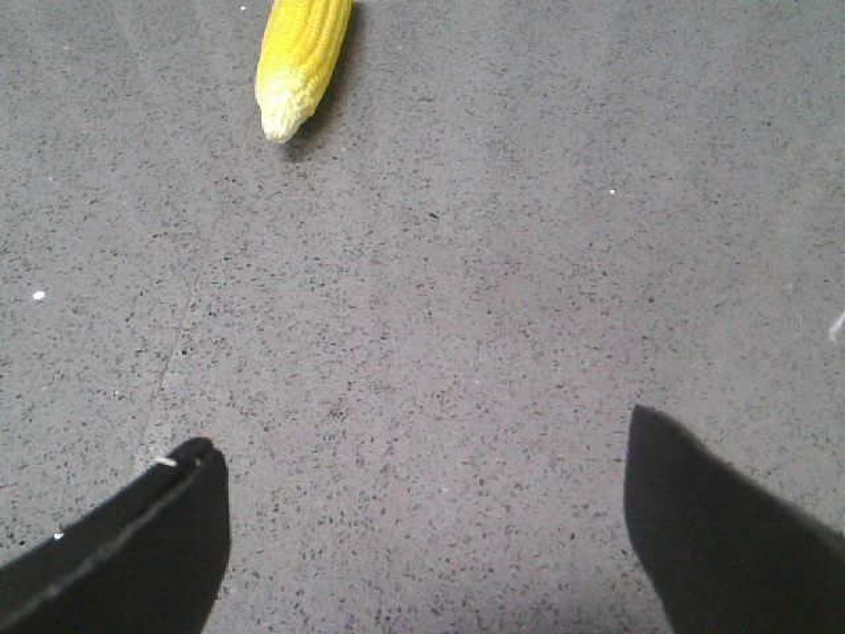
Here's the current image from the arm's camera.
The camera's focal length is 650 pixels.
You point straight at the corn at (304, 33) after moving 8 cm left and 8 cm up.
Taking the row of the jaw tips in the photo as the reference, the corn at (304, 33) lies above it.
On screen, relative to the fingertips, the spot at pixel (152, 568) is lower.
